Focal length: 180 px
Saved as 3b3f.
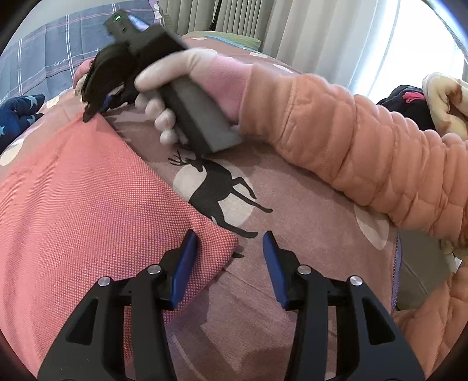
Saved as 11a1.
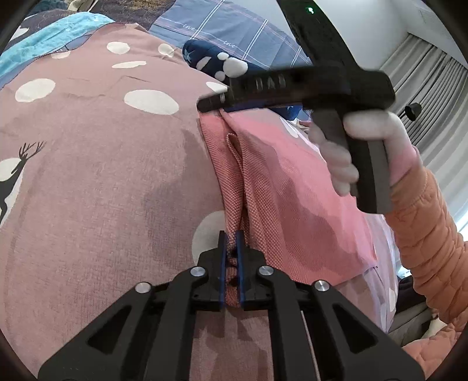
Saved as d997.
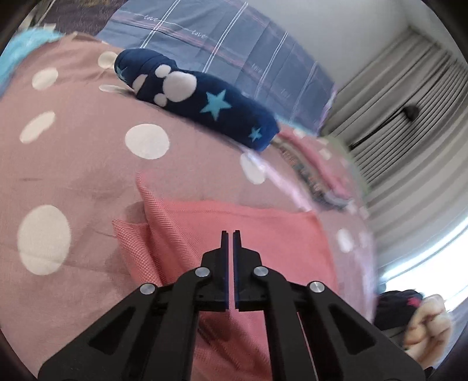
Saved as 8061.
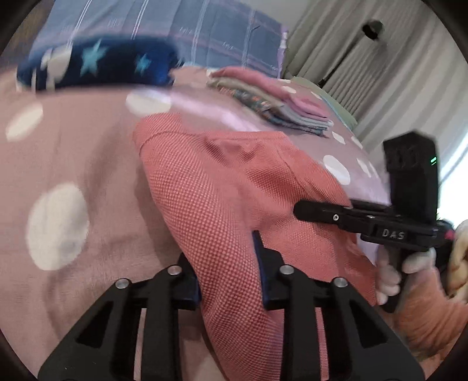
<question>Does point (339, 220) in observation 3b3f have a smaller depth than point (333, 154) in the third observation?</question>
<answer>Yep</answer>
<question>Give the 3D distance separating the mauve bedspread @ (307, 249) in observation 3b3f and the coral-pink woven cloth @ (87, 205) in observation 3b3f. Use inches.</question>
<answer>Roughly 7.1 inches</answer>
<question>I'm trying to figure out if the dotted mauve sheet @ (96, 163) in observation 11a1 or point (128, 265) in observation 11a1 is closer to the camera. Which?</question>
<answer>Point (128, 265) in observation 11a1</answer>
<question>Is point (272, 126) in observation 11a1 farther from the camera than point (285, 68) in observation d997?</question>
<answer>Nope</answer>
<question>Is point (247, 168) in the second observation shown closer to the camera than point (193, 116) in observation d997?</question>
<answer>Yep</answer>
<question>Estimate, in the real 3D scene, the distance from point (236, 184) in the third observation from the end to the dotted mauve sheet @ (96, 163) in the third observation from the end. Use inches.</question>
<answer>Roughly 4.2 inches</answer>
